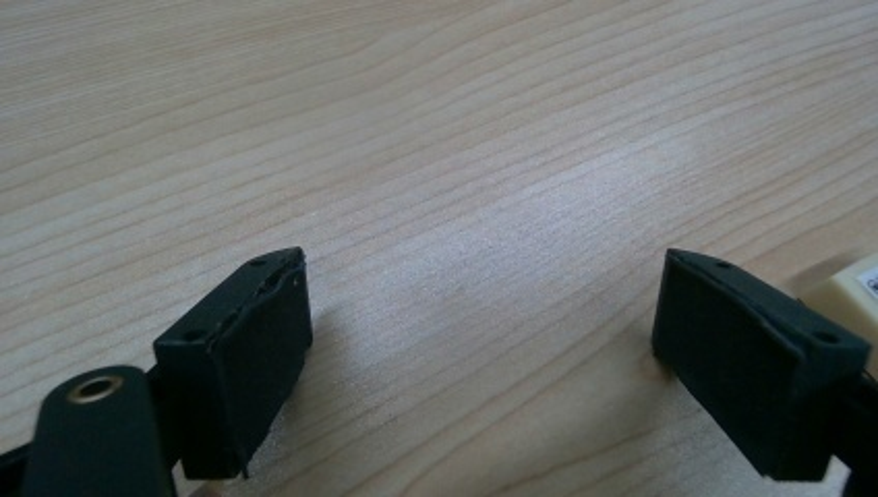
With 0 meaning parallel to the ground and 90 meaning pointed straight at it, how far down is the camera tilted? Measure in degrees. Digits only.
62
